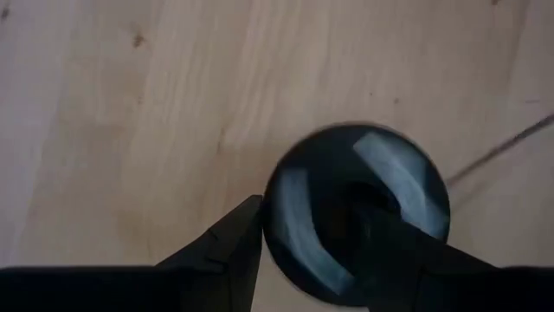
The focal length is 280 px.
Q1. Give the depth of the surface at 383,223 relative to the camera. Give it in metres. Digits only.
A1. 0.079

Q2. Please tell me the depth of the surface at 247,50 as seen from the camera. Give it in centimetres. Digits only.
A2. 13.8

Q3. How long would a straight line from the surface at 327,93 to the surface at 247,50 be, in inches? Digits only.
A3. 1.8

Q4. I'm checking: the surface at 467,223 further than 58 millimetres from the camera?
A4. Yes.

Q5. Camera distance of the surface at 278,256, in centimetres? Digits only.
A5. 9.4

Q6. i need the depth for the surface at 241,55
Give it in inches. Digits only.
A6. 5.4

